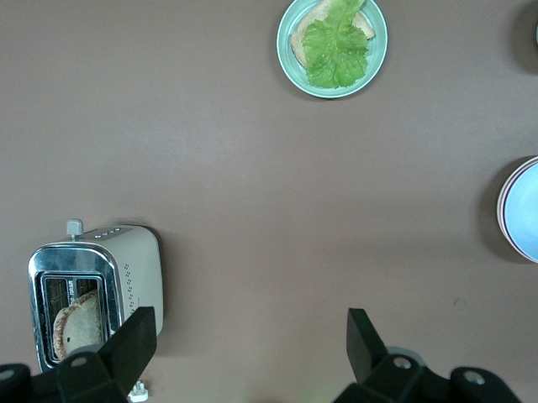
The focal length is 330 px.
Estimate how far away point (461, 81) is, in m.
0.597
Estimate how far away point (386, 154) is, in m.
0.625
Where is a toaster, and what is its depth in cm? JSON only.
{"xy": [113, 262], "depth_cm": 51.3}
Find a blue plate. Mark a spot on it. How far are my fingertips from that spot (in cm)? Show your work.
Where the fingertips would meet: at (251, 328), depth ≈ 16.4 cm
Blue plate: at (522, 197), depth ≈ 59.5 cm
Forward = object depth − fingertip depth = 59.5 − 16.4 = 43.1 cm
Right of the fingertips ≈ 47.3 cm
Down from the fingertips ≈ -7.6 cm
Distance = √(forward² + right² + down²) = √(43.1² + 47.3² + (-7.6)²) = 64.4 cm
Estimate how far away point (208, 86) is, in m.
0.631
